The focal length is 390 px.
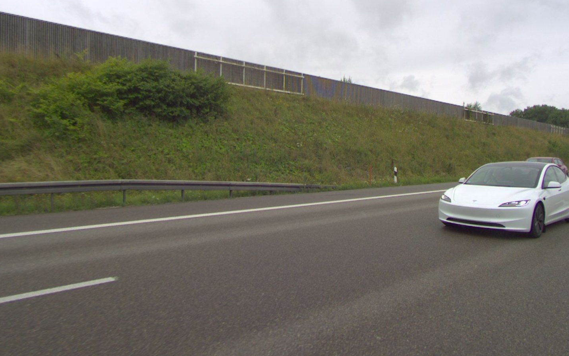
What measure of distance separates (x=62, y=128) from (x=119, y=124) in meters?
2.99

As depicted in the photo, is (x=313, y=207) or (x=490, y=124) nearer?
(x=313, y=207)

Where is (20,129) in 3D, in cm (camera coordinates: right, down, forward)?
(-1008, -178, 1477)

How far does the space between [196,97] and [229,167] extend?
17.2 feet

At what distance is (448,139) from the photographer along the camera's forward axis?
41080mm

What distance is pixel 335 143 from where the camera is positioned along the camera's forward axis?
2714 centimetres

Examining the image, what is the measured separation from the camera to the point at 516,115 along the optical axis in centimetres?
6792

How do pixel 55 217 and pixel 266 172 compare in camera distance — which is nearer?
pixel 55 217

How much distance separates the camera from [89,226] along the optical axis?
817 centimetres

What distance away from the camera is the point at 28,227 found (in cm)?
789

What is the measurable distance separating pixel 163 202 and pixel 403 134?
91.7 feet

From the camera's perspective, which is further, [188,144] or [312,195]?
[188,144]

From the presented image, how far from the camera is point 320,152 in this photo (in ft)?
81.8

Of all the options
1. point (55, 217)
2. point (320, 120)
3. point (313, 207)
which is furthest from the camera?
point (320, 120)

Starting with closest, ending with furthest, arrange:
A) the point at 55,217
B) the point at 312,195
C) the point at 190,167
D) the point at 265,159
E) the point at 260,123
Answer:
1. the point at 55,217
2. the point at 312,195
3. the point at 190,167
4. the point at 265,159
5. the point at 260,123

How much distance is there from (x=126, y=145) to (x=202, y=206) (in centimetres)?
774

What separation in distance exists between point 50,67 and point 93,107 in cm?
366

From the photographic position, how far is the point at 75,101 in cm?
1676

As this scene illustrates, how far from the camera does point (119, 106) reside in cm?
1800

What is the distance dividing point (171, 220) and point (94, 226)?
5.17ft

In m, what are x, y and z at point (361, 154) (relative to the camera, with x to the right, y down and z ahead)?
(5.45, -1.59, 27.97)

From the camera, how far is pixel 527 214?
24.6ft

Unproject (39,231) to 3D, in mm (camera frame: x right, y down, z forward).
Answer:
(-4743, 988, 7608)
